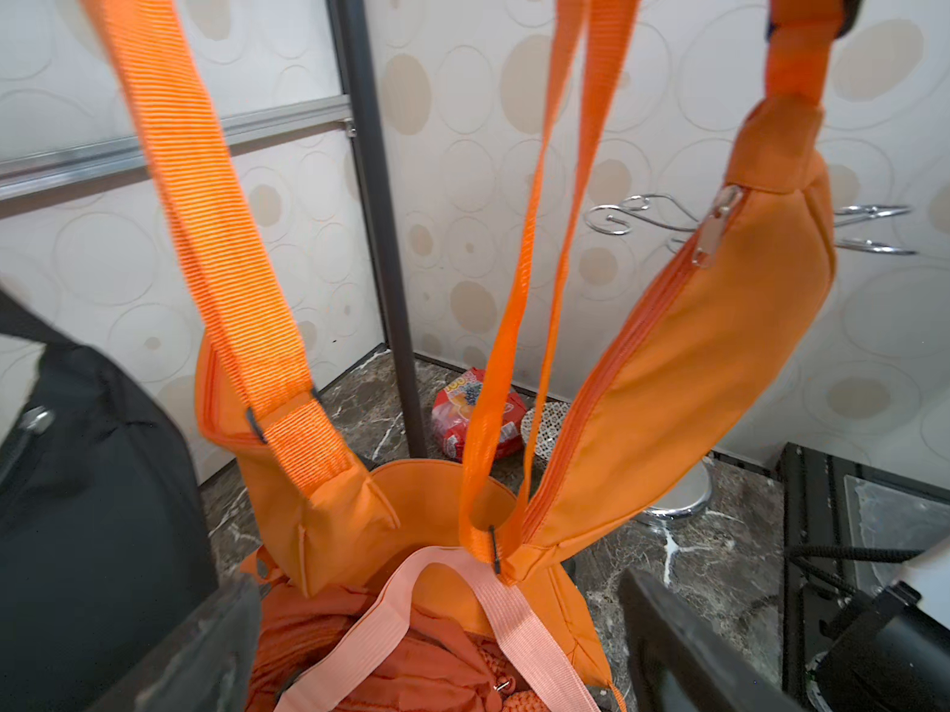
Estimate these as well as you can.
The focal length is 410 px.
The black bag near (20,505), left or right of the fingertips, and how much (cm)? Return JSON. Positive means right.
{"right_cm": -18.9}

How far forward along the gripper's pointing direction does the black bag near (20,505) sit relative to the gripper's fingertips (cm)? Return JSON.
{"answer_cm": 7.5}

